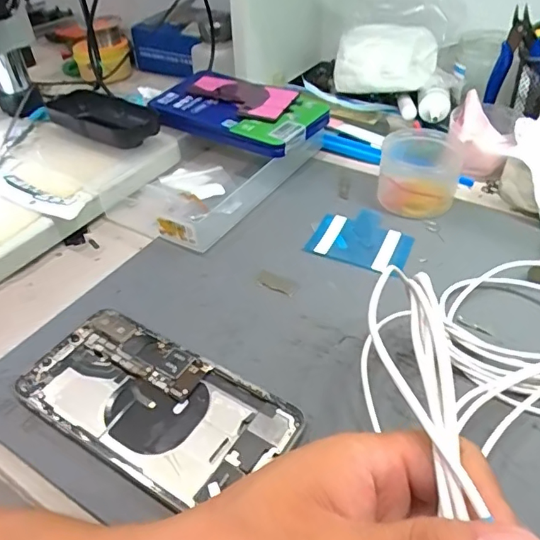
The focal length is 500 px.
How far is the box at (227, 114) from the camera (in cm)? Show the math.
Opposite edges: (159, 95), (317, 133)
Actual span across the line of sight ≈ 15.2 cm
Apparent span = sqrt((317 - 159)^2 + (133 - 95)^2) = 163 px
Depth = focal length * actual span / apparent span = 500 * 15.2 / 163 = 46.6 cm
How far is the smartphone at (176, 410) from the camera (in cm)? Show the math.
Opposite edges: (64, 338), (252, 472)
Actual span across the line of sight ≈ 12.8 cm
Apparent span = sqrt((252 - 64)^2 + (472 - 338)^2) = 231 px
Depth = focal length * actual span / apparent span = 500 * 12.8 / 231 = 27.7 cm
